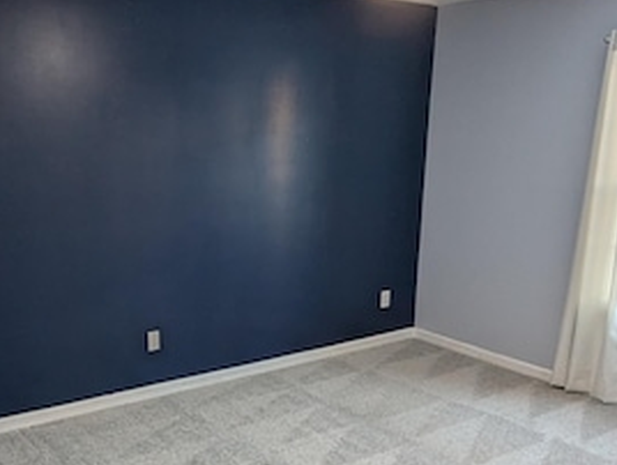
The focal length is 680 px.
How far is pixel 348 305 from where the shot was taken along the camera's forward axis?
4807 mm

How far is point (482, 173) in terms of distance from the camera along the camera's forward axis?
15.5 feet

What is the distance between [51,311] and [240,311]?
1.20 m

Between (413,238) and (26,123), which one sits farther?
(413,238)

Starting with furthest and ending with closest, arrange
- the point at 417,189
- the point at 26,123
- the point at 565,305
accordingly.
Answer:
the point at 417,189, the point at 565,305, the point at 26,123

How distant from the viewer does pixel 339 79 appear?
14.8 ft

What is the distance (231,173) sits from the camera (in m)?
4.05

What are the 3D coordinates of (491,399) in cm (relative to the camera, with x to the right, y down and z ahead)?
(107, 100, 404)

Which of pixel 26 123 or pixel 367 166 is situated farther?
pixel 367 166

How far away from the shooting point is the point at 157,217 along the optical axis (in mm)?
3763

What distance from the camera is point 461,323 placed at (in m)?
4.91

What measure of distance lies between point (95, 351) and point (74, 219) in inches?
28.8

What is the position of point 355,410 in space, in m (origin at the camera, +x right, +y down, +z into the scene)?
(0.26, 1.02, 3.79)

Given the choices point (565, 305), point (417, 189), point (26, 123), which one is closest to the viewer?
point (26, 123)

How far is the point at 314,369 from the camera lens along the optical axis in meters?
4.44

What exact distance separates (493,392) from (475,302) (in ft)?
2.66

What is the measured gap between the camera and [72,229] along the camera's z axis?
3.46 meters

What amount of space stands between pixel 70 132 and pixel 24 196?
1.30 ft

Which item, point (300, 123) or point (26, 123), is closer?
point (26, 123)

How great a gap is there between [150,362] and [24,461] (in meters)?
0.97

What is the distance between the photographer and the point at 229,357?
4202mm

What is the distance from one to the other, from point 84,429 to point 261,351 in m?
1.32

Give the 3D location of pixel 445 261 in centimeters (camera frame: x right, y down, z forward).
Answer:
(96, 23, 499)
